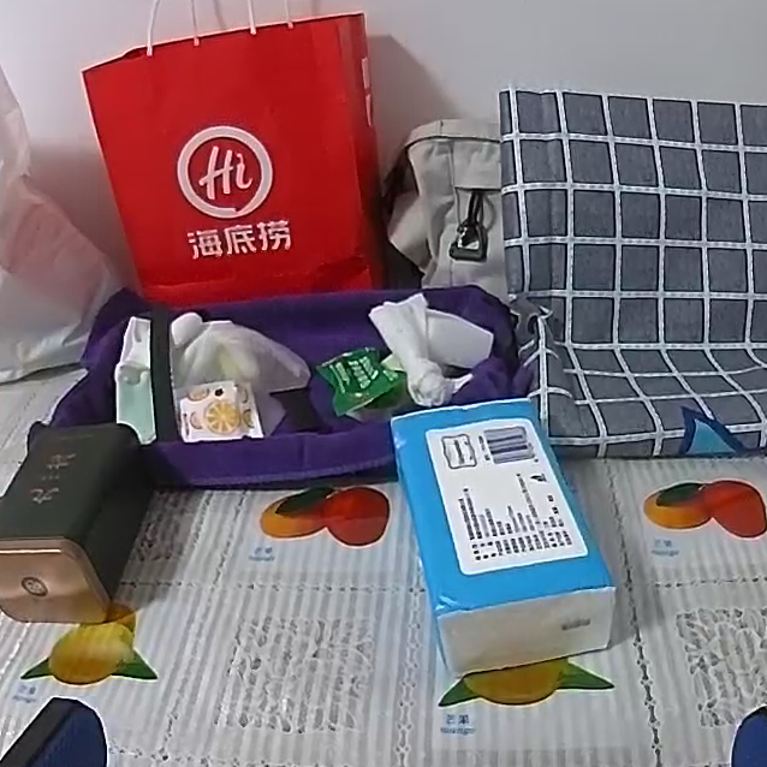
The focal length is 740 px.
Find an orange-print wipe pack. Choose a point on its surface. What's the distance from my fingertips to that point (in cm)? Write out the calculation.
Where the fingertips would meet: at (426, 697), depth ≈ 12.9 cm
Orange-print wipe pack: at (220, 411), depth ≈ 52.5 cm
Ahead = object depth - fingertip depth = 52.5 - 12.9 = 39.6 cm
Right of the fingertips ≈ -14.7 cm
Down from the fingertips ≈ -9.6 cm
Total distance = √(ahead² + right² + down²) = √(39.6² + (-14.7)² + (-9.6)²) = 43.3 cm
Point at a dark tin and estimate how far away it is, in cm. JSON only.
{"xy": [58, 537], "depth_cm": 38.3}
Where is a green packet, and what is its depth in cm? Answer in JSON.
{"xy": [358, 381], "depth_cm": 53.9}
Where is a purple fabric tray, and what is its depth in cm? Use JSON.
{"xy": [286, 459], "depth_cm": 47.9}
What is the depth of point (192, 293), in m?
0.656
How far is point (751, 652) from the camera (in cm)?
36.9
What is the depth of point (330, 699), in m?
0.367
